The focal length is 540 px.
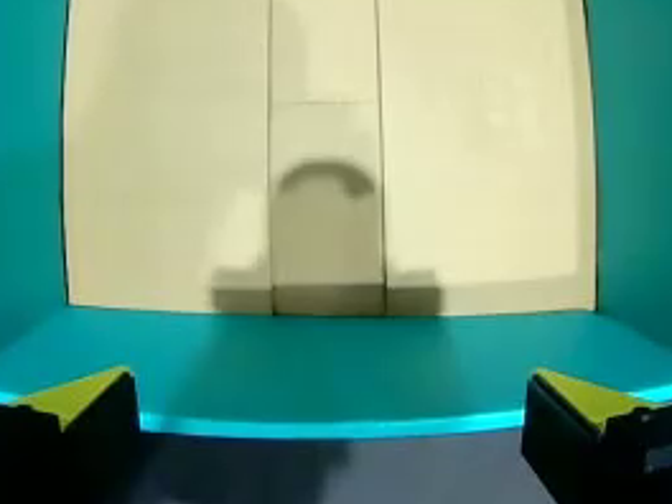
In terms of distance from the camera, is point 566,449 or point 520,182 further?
point 520,182

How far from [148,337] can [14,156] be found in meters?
0.130

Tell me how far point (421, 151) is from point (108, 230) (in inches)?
8.14

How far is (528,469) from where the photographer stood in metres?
0.356

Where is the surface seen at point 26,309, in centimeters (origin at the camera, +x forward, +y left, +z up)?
(28.3, 18.4, -3.9)

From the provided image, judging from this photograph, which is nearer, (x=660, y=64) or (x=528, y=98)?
(x=660, y=64)

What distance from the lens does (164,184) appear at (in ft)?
1.070

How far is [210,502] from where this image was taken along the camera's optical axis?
1.182 feet

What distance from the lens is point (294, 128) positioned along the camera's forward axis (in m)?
0.321

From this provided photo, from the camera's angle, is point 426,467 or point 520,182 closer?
point 520,182

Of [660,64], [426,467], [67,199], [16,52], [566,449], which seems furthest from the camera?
[426,467]

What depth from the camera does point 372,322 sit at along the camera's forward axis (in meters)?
0.324

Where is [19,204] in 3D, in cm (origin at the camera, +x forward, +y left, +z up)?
(27.5, 18.5, 2.2)

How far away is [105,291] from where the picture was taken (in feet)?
1.101

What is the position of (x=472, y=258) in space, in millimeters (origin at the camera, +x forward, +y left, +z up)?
(331, -85, -5)

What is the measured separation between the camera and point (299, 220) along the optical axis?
328mm

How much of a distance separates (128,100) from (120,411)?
0.880 feet

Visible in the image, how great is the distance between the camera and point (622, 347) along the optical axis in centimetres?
25.7

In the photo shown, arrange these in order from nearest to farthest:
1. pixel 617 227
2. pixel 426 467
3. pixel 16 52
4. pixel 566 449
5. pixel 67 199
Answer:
pixel 566 449
pixel 16 52
pixel 617 227
pixel 67 199
pixel 426 467

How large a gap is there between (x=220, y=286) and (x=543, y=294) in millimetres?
207

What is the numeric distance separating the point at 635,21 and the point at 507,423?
22.6 cm

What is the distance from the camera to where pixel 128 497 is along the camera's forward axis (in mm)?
362

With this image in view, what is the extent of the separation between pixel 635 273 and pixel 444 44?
18.3cm
